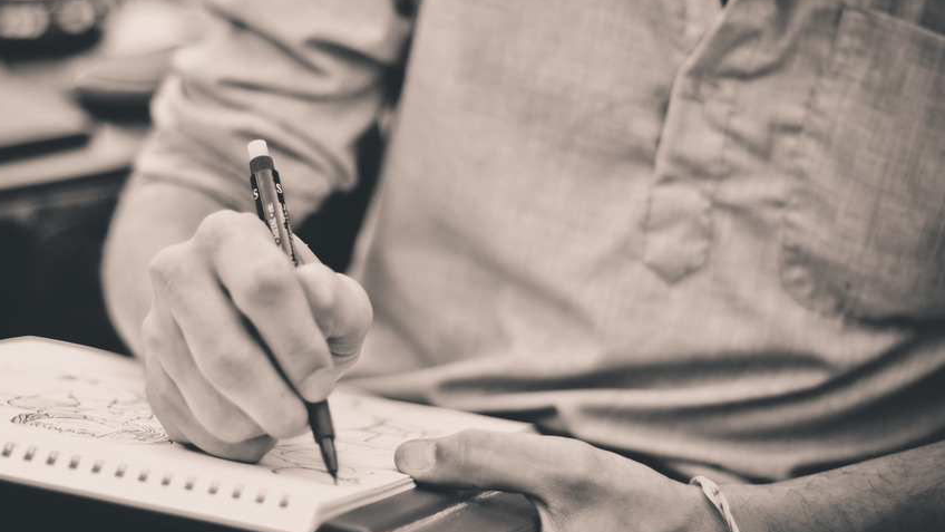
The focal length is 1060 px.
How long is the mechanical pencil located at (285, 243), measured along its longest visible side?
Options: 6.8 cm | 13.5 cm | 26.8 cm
13.5 cm
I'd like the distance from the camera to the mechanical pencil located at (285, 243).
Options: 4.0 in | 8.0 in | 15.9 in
15.9 in
